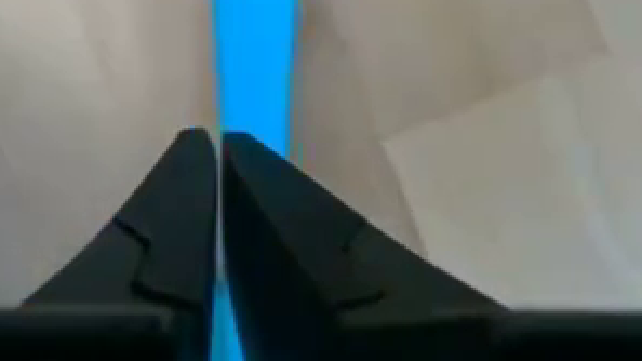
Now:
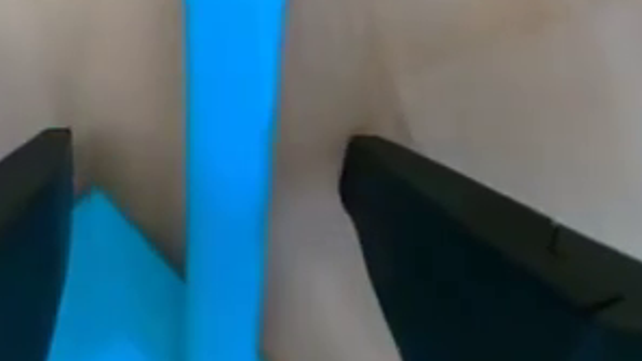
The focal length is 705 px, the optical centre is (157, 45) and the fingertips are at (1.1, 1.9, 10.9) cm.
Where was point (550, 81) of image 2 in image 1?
[504, 133]
